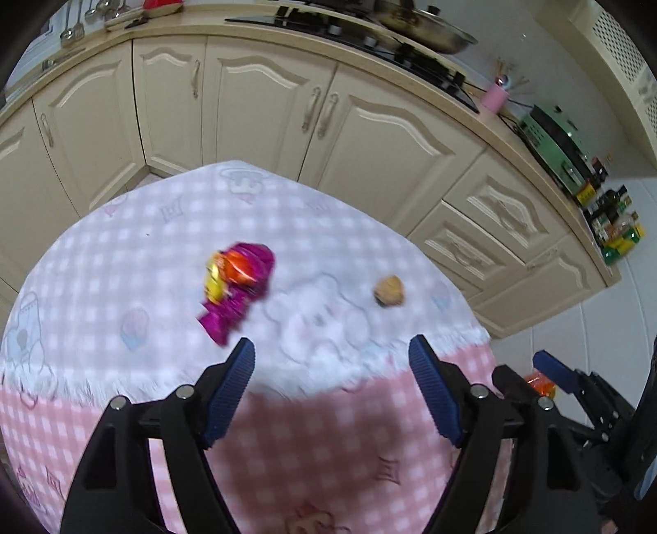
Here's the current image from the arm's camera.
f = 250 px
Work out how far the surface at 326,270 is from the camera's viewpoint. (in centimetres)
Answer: Close to 21.6 cm.
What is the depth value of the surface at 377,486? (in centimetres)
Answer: Roughly 14.4 cm from the viewpoint.
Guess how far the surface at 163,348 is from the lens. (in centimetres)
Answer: I'd estimate 14.6 cm.
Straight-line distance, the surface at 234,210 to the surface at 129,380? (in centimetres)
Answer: Roughly 17.1 cm.
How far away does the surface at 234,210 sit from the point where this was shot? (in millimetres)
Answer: About 215 mm from the camera.
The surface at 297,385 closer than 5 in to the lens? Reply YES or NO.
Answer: NO.
